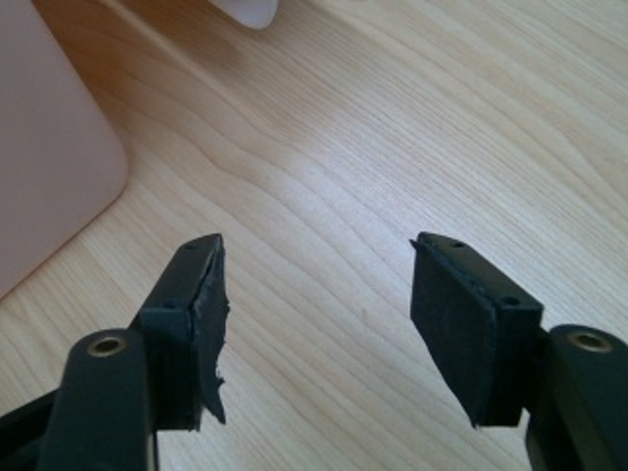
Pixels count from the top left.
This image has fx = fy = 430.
Out of the point at 77,273 and the point at 214,28, which one is the farther away?
the point at 214,28
Checking: how far is the point at 403,354 from my camera right now?
~17.6 centimeters
What is the depth value of the point at 65,218?
~17.1 centimeters
